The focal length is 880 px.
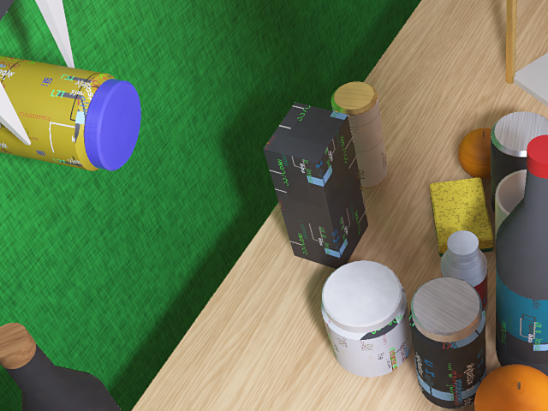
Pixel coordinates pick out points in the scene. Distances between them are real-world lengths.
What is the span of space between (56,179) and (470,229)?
0.500 m

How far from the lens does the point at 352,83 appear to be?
100.4 centimetres

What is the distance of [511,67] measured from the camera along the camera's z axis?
3.682 ft

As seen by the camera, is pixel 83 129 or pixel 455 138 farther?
pixel 455 138

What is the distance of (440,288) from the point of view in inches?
31.38

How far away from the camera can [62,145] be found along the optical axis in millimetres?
711

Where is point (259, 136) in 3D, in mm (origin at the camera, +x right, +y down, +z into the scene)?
(-24, -116, 1474)

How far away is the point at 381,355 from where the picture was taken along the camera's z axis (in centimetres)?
87.5

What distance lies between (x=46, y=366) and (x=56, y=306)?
48.7 centimetres

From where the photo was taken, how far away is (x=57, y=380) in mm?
693

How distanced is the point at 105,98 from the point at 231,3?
628 mm

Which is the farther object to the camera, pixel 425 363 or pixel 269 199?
pixel 269 199

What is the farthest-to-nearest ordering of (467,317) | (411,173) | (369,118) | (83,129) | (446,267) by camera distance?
(411,173) > (369,118) > (446,267) > (467,317) > (83,129)

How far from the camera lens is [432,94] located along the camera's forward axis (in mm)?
1158

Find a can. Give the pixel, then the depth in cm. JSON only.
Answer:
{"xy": [364, 129], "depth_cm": 99.7}

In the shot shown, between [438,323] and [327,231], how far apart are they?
213 millimetres

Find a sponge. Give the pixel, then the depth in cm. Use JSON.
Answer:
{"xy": [461, 211], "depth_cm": 99.4}

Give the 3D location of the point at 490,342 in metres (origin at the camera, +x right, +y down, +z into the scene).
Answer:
(0.224, 0.142, 0.911)

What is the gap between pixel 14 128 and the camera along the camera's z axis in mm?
689
